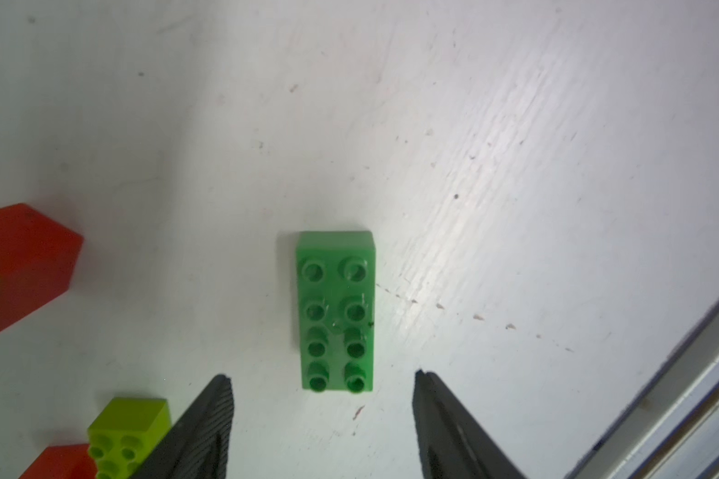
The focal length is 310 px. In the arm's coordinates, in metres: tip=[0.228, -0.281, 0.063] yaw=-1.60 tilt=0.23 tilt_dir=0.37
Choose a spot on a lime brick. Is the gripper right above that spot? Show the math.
Lime brick: at (132, 424)
Where the gripper would land: (334, 325)
Error right in the image ~ -0.104 m
Error up in the image ~ -0.063 m
Image right, in the arm's axes = (cos(yaw), sin(yaw)) = (cos(-1.60), sin(-1.60)) = (-0.029, -1.000)
Image up, in the arm's axes = (-sin(yaw), cos(yaw)) = (1.000, -0.029)
Move = error right * image right + error up * image up = -0.104 * (-0.029, -1.000) + (-0.063) * (1.000, -0.029) = (-0.060, 0.106) m
Target = tip + move = (0.228, -0.281) + (-0.060, 0.106) = (0.168, -0.175) m
Distance to move = sqrt((-0.060)**2 + 0.106**2) = 0.122 m
Lined up (within 0.02 m)? 0.122 >= 0.02, so no
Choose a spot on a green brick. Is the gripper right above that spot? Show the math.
Green brick: at (333, 255)
Where the gripper would land: (334, 325)
Error right in the image ~ -0.001 m
Error up in the image ~ 0.029 m
Image right, in the arm's axes = (cos(yaw), sin(yaw)) = (cos(-1.60), sin(-1.60)) = (-0.029, -1.000)
Image up, in the arm's axes = (-sin(yaw), cos(yaw)) = (1.000, -0.029)
Move = error right * image right + error up * image up = -0.001 * (-0.029, -1.000) + 0.029 * (1.000, -0.029) = (0.029, 0.000) m
Target = tip + move = (0.228, -0.281) + (0.029, 0.000) = (0.257, -0.281) m
Distance to move = sqrt(0.029**2 + 0.000**2) = 0.029 m
Lined up (within 0.02 m)? 0.029 >= 0.02, so no
